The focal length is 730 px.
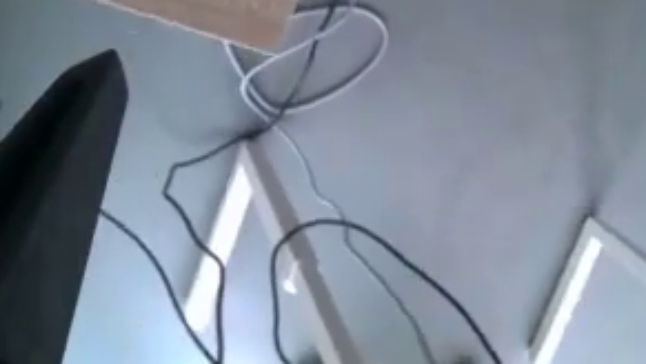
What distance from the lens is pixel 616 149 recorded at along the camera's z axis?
54.57 inches

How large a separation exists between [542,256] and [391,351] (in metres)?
0.354

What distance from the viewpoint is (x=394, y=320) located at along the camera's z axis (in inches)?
54.80

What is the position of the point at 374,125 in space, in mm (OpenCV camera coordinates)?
(86, -96, 1208)

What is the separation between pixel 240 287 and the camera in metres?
1.240

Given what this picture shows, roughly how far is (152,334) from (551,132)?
0.785m

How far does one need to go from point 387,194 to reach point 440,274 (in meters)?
0.217

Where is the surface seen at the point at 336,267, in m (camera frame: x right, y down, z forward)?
(0.025, 0.148, 1.305)

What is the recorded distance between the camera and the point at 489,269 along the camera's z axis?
1.420 m

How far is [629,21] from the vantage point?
126.5 cm

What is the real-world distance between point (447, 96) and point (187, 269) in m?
0.519

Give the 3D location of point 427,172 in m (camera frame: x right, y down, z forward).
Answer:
(0.185, -0.019, 1.280)

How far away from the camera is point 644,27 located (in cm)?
128.0

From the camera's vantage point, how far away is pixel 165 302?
47.81 inches

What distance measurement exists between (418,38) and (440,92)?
0.107 meters

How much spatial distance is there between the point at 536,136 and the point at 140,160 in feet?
2.289

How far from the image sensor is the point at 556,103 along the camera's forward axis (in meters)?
1.296

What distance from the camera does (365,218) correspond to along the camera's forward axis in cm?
128.0
